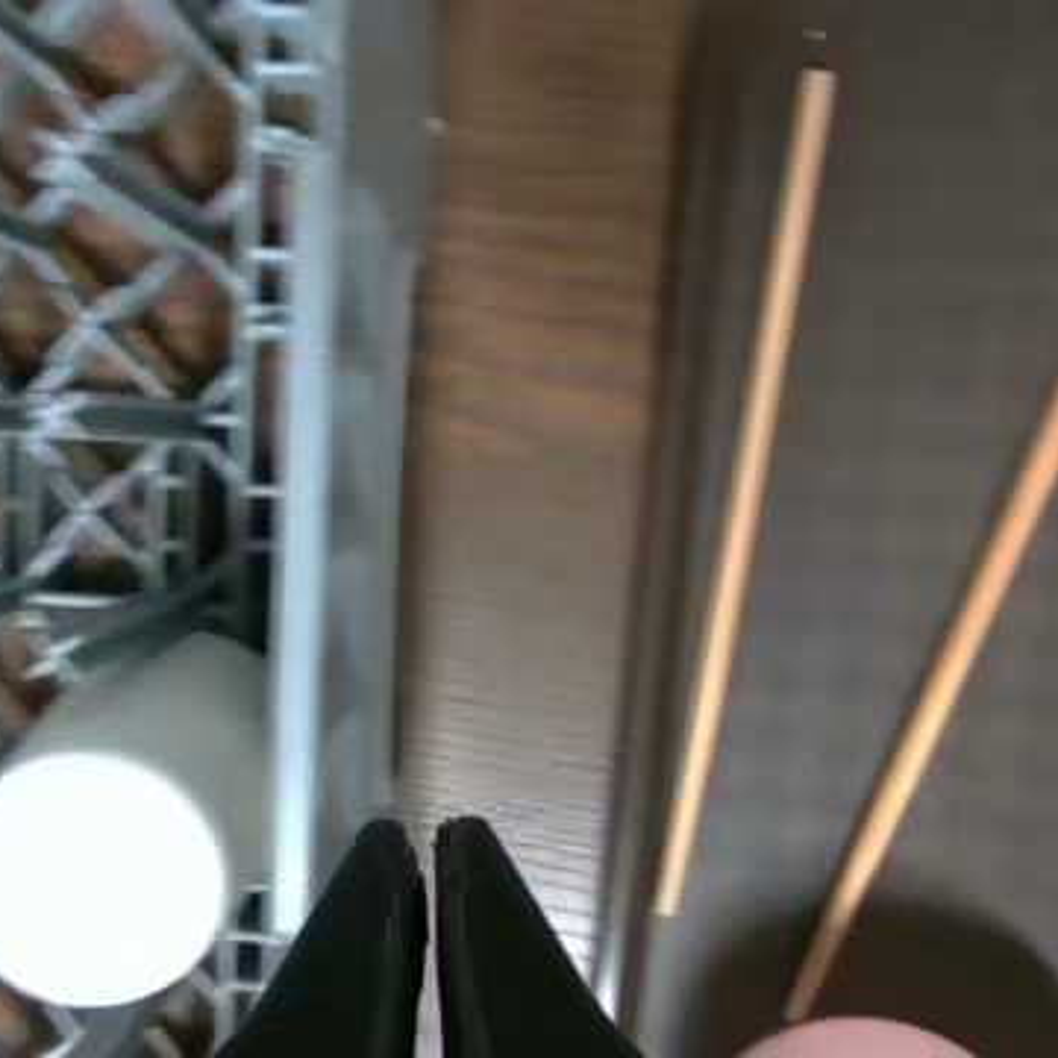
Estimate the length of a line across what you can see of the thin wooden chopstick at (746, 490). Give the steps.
Real size ≈ 24.1 cm
Endpoints: (673, 911), (819, 71)
Size in the image = √((819 - 673)² + (911 - 71)²) = 853 px
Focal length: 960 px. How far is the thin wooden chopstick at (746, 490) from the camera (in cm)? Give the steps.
Distance from the camera = focal length · real size / size in the image = 960 · 24.1 / 853 = 27.1 cm
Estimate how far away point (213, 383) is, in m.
0.278
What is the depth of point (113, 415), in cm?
27.3
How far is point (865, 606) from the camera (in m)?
0.268
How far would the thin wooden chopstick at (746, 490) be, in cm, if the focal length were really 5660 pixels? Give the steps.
Distance from the camera = focal length · real size / size in the image = 5660 · 24.1 / 853 = 159.9 cm
